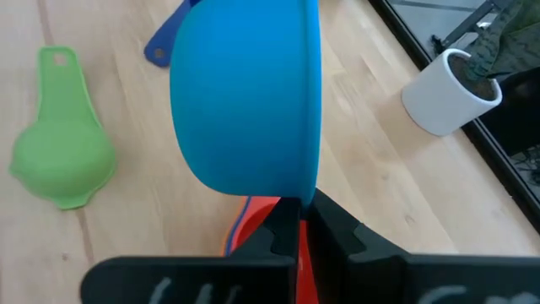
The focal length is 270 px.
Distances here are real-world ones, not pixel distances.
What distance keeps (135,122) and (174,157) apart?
1.83 inches

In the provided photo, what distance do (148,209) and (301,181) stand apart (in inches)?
6.37

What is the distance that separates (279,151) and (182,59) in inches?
1.62

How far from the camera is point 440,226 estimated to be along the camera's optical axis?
0.30 metres

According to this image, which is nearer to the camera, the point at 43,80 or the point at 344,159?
the point at 43,80

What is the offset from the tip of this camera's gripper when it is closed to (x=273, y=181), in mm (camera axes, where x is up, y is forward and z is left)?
(9, -18, 10)

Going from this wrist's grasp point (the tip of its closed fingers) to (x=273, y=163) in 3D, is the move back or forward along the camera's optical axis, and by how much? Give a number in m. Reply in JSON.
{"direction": "back", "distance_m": 0.023}

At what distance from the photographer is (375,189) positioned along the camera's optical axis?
0.30 metres

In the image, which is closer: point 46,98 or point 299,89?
point 299,89

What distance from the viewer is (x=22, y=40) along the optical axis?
0.768 ft

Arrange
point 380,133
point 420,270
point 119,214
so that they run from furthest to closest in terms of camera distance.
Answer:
point 380,133
point 119,214
point 420,270

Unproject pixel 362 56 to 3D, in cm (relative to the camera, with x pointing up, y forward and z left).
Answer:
(14.4, 40.7, -13.7)

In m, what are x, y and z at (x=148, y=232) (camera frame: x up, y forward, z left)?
(-0.059, 0.201, 0.090)

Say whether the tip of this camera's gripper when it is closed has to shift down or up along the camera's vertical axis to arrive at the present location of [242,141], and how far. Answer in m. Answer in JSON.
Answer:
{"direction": "up", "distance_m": 0.022}

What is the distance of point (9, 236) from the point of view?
172 millimetres

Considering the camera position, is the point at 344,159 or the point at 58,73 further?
the point at 344,159

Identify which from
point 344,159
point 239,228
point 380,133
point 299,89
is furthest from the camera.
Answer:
point 380,133

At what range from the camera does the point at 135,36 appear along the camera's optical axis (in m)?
0.28

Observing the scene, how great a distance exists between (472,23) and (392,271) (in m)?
2.89

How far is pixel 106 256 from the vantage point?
18.5 centimetres

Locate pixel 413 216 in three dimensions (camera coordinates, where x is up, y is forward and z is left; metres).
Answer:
(-0.070, 0.298, -0.156)

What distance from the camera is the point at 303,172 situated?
0.09 meters

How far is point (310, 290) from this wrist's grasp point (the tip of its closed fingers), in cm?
10.8

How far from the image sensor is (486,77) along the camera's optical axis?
325mm

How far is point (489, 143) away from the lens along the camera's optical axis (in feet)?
1.28

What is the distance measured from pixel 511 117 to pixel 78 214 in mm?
2700
